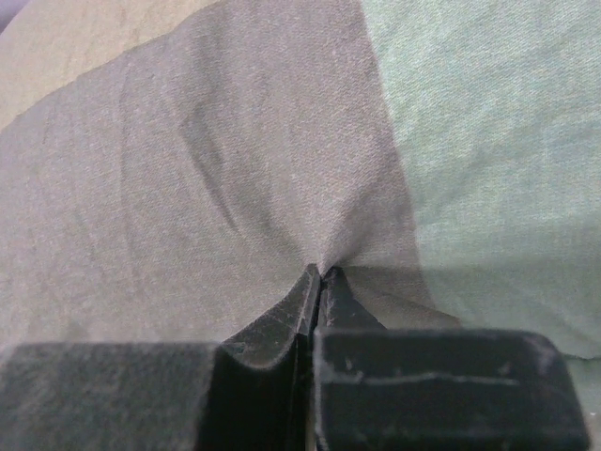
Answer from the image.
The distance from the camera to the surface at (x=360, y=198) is 0.123 metres.
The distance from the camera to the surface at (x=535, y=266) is 0.115 metres.
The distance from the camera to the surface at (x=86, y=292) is 0.197 metres.
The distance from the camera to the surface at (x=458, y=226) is 0.118 metres.
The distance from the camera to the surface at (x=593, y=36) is 0.093 metres.
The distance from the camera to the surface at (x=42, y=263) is 0.204 metres.
